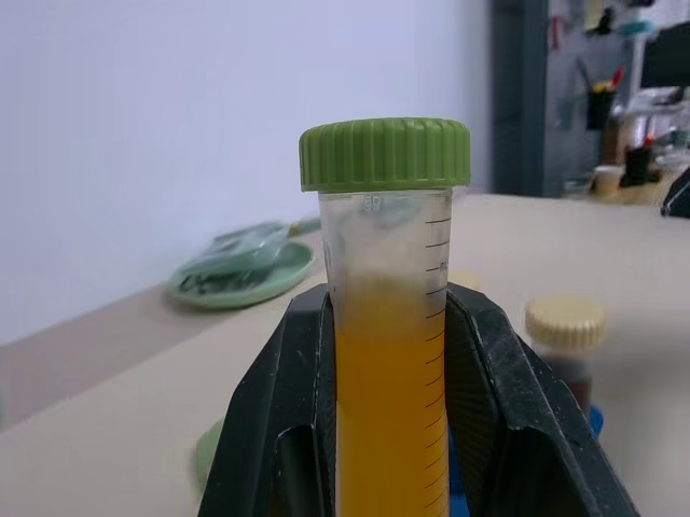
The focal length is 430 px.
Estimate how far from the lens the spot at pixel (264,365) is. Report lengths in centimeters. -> 7.0 centimeters
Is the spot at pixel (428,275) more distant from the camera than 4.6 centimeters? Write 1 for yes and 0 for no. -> 1
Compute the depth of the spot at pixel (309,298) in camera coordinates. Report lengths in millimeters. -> 90 millimeters
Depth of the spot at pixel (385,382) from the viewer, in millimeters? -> 83 millimeters
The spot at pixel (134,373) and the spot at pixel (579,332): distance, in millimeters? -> 389 millimeters
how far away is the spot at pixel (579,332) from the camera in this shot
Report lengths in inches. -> 7.2 inches
